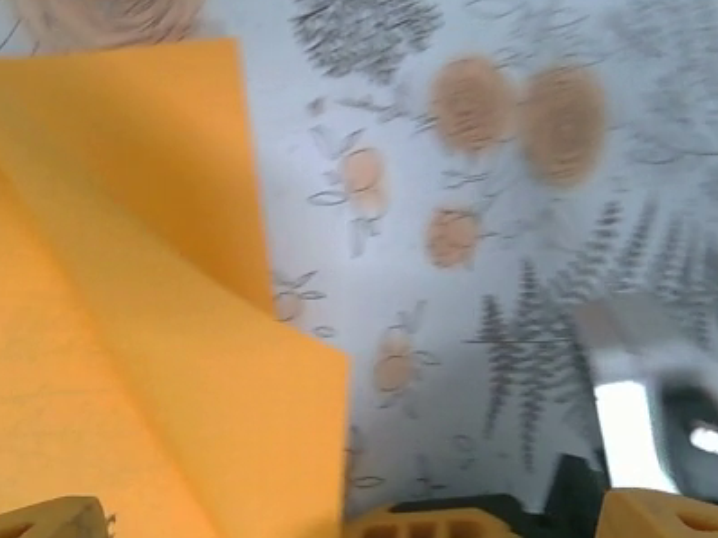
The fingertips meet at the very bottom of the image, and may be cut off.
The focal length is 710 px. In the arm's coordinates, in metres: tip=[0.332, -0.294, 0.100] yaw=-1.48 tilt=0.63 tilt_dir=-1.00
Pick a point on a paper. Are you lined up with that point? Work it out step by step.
Paper: pixel (22, 244)
Going straight down, the gripper lands at: (157, 368)
Error right in the picture ≈ -0.024 m
Error up in the picture ≈ 0.030 m
Picture right, in the arm's axes = (cos(yaw), sin(yaw)) = (cos(-1.48), sin(-1.48)) = (0.091, -0.996)
Picture up, in the arm's axes = (-sin(yaw), cos(yaw)) = (0.996, 0.091)
Move = error right × picture right + error up × picture up = -0.024 × (0.091, -0.996) + 0.030 × (0.996, 0.091) = (0.028, 0.027) m
Goal = tip + move = (0.332, -0.294) + (0.028, 0.027) = (0.360, -0.267) m
Length of the move = √(0.028² + 0.027²) = 0.039 m
Lined up (within 0.02 m)? 0.039 ≥ 0.02, so no
